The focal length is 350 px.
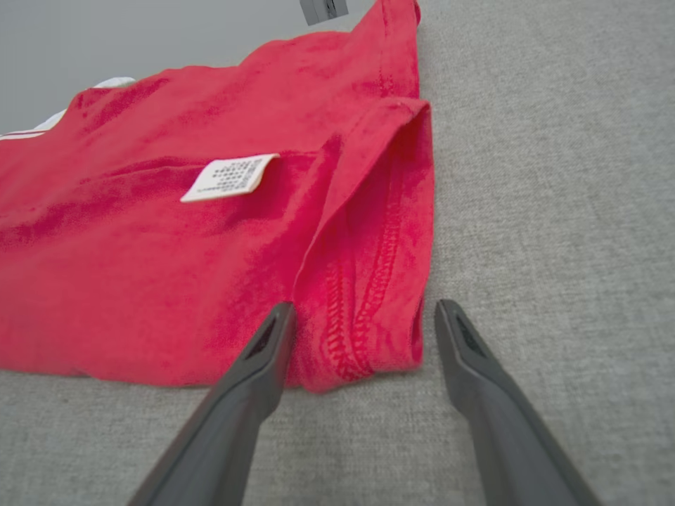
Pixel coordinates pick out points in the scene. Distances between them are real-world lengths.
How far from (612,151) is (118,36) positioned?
0.72 meters

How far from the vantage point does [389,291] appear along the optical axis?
0.338ft

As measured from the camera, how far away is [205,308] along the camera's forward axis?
0.391ft

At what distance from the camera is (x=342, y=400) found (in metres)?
0.09

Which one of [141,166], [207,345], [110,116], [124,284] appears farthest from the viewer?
[110,116]

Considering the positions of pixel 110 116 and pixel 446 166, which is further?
pixel 110 116

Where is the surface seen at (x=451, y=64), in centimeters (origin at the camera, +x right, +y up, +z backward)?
(5.7, 9.4, -17.5)

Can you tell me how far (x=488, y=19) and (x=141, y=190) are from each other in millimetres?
207

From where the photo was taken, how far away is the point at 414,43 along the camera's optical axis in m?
0.17

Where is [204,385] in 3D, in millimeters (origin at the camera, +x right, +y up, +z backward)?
(-43, -43, -112)

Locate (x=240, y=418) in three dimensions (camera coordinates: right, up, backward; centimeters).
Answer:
(-2.0, -3.4, -6.9)

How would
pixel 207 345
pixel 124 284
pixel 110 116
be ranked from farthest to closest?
pixel 110 116, pixel 124 284, pixel 207 345

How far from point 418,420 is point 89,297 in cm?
13.4

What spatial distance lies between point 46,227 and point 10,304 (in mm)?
45

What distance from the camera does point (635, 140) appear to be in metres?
0.11

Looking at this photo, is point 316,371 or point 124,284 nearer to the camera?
point 316,371

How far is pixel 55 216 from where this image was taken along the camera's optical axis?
179 mm

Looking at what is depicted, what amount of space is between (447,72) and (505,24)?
56mm

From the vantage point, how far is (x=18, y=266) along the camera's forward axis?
6.49 inches

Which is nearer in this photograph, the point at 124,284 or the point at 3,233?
the point at 124,284

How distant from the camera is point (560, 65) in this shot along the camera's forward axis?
0.492ft

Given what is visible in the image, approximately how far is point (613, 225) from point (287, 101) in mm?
160

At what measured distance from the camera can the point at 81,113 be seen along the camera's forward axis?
0.28 meters
